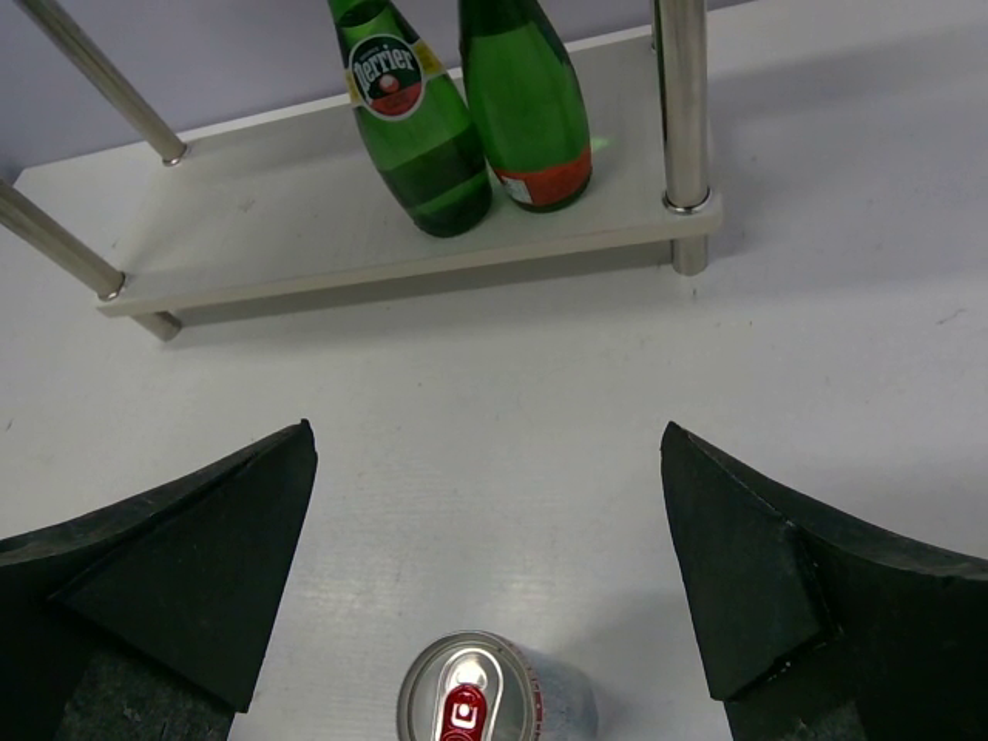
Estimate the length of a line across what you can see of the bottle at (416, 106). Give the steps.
Physical size ≈ 6.1 cm
Edge pixels: (359, 132), (455, 89)
Apparent size = √((455 - 359)² + (132 - 89)²) = 105 px
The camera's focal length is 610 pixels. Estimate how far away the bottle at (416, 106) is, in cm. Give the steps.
Distance from the camera = focal length · physical size / apparent size = 610 · 6.1 / 105 = 35.4 cm
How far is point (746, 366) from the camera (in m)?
0.381
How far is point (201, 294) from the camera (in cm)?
46.8
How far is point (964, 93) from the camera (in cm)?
43.7
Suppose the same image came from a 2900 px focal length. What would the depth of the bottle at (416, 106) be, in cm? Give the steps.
Distance from the camera = focal length · physical size / apparent size = 2900 · 6.1 / 105 = 168.5 cm
